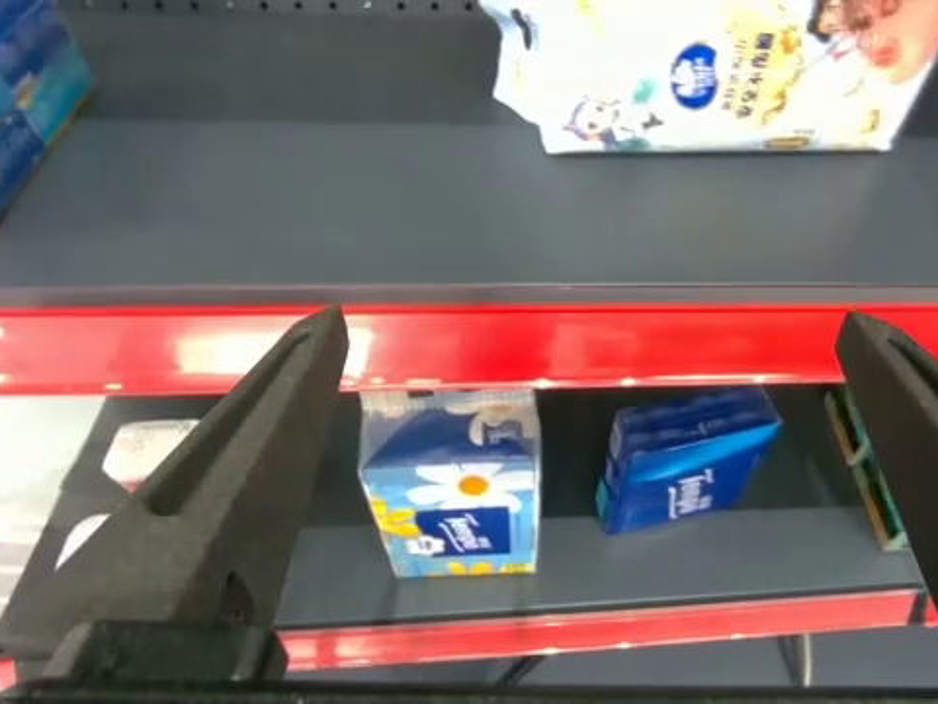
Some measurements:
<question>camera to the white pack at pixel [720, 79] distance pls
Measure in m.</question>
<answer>0.336 m</answer>
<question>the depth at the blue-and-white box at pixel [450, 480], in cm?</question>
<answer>50.2 cm</answer>
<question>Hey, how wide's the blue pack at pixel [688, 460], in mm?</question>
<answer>161 mm</answer>
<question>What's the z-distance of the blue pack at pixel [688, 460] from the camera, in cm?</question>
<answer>58.4 cm</answer>
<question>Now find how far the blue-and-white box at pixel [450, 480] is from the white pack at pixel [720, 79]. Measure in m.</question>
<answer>0.336 m</answer>
